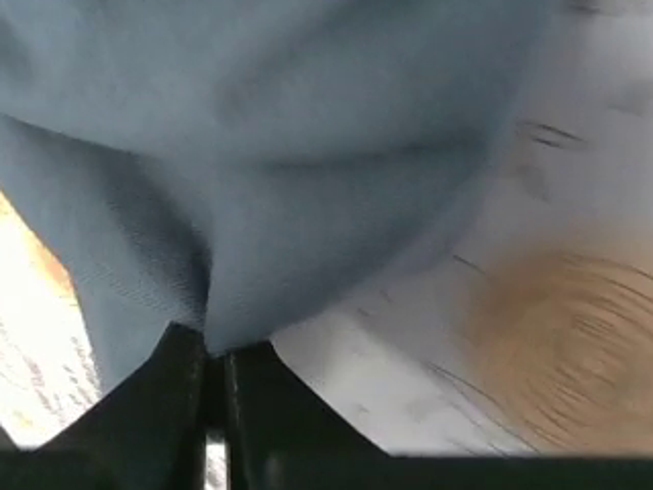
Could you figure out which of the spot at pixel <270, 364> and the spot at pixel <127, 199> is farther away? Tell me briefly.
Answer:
The spot at pixel <127, 199>.
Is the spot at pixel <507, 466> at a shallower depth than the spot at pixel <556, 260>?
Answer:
yes
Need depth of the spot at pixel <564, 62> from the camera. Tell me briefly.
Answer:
Roughly 10.8 centimetres.
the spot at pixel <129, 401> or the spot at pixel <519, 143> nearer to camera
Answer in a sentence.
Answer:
The spot at pixel <129, 401> is closer.
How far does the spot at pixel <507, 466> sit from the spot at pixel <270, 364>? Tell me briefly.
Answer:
Close to 7.4 centimetres.
